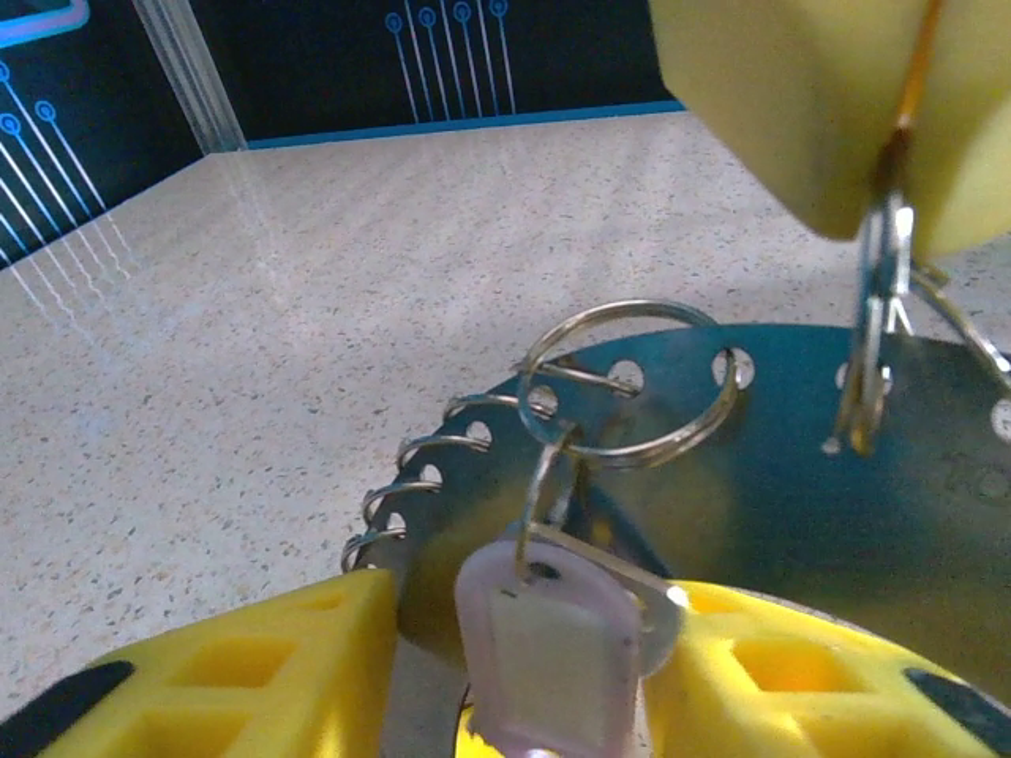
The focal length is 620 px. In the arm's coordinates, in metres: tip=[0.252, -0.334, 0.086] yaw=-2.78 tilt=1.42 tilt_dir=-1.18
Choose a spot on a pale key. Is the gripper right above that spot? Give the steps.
Pale key: at (545, 664)
Spot straight below the gripper: below the picture
Error right in the picture ≈ 0.006 m
Error up in the picture ≈ -0.020 m, after correcting for the viewing angle (in raw pixels, the point is above the landing spot)
Picture right, in the arm's axes = (cos(yaw), sin(yaw)) = (cos(-2.78), sin(-2.78)) = (-0.935, -0.354)
Picture up, in the arm's axes = (-sin(yaw), cos(yaw)) = (0.354, -0.935)
Move = error right * picture right + error up * picture up = 0.006 * (-0.935, -0.354) + (-0.020) * (0.354, -0.935) = (-0.013, 0.017) m
Target = tip + move = (0.252, -0.334) + (-0.013, 0.017) = (0.239, -0.317) m
Distance to move = sqrt((-0.013)^2 + 0.017^2) = 0.021 m
Lined up (within 0.02 m)? 0.021 >= 0.02, so no
